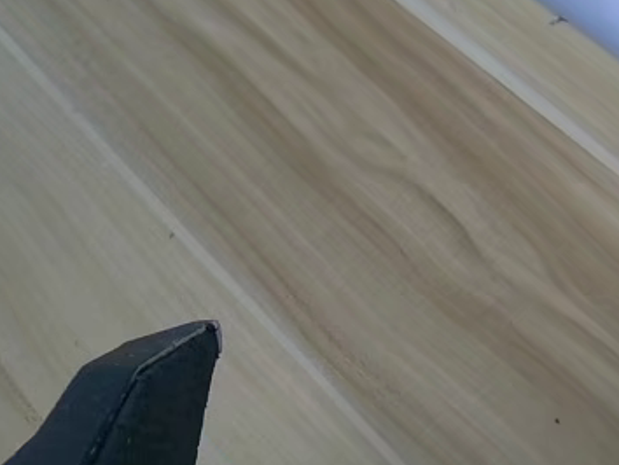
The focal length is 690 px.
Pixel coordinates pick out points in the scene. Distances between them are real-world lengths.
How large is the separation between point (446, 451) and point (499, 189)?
0.095 m

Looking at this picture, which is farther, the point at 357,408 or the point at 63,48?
the point at 63,48

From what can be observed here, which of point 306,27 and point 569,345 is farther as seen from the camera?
point 306,27

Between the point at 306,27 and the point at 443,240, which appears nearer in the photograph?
the point at 443,240

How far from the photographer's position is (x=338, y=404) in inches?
7.43

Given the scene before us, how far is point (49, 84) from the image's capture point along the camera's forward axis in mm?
252

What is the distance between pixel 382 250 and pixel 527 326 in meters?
0.051

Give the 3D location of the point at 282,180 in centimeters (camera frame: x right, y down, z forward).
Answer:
(-0.8, -1.6, 23.1)

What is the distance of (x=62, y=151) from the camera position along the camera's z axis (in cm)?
23.5

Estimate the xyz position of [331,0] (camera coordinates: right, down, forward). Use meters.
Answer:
(0.010, -0.093, 0.281)

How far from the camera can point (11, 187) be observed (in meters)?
0.227

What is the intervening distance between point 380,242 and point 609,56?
0.136 meters

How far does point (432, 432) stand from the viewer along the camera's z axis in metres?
0.185

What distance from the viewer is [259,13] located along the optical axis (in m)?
0.276

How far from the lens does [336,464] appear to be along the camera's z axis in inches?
7.07

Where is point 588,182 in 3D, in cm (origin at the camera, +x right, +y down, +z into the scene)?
(10.0, -1.8, 23.4)

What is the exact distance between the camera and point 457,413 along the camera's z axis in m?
0.188

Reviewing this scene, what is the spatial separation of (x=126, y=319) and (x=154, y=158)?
0.059 m

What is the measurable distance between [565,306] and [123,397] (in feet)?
0.548

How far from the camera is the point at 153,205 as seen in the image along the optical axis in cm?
22.4

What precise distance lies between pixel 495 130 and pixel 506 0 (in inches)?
2.87
